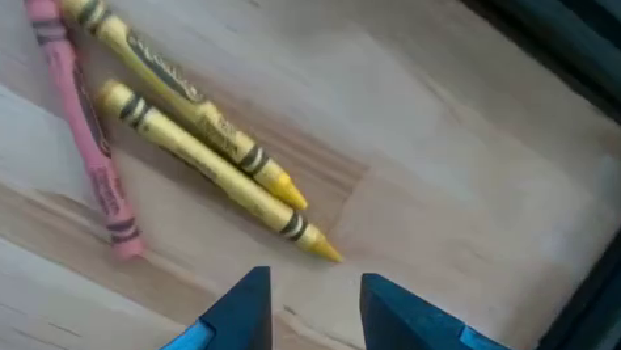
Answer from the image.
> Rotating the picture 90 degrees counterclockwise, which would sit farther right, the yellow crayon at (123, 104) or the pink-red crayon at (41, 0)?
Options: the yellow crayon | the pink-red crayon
the yellow crayon
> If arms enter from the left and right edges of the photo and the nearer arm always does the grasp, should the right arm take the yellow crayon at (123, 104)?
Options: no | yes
no
